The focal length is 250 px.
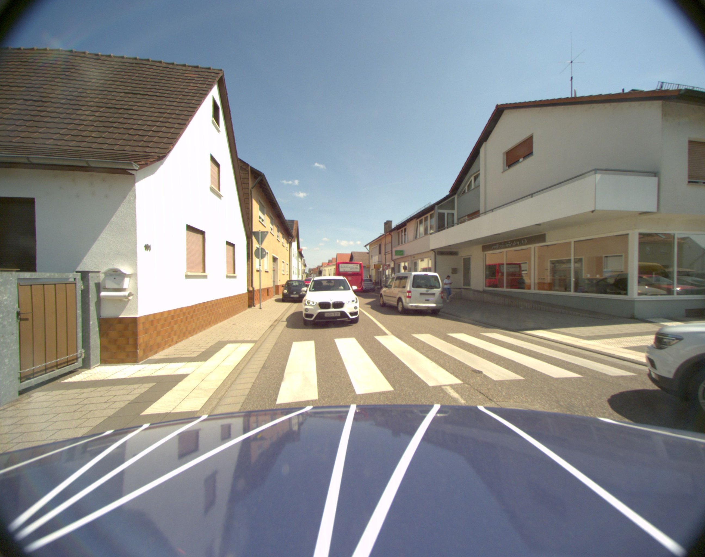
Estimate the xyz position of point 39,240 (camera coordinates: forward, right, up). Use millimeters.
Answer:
(4099, -5203, 668)

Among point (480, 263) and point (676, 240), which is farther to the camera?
point (480, 263)

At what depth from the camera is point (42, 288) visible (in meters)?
3.51

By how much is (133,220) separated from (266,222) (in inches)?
505

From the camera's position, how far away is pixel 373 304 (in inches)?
601

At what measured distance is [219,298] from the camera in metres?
8.25

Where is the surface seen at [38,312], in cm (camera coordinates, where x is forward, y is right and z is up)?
(344, -439, -44)

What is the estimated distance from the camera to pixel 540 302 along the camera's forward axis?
11.8 meters

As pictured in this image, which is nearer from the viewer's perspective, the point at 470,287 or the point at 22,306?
the point at 22,306

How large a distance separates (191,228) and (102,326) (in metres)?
3.04

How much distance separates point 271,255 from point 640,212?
18.5 metres

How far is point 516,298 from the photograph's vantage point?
13.3 metres

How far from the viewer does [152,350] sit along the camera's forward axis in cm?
485

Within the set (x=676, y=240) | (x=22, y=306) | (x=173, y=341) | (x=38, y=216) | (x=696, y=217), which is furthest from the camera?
(x=676, y=240)

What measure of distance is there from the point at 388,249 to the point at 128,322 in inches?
1086

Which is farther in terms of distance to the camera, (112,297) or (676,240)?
(676,240)

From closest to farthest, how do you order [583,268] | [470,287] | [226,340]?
[226,340]
[583,268]
[470,287]

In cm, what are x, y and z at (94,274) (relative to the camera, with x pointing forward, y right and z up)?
(426, -446, 12)

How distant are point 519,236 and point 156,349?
46.5 ft

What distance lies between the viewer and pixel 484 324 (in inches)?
348

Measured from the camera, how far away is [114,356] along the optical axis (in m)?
4.25

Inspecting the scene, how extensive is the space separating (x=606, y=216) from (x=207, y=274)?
12599 millimetres

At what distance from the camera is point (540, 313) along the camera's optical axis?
10.5 metres
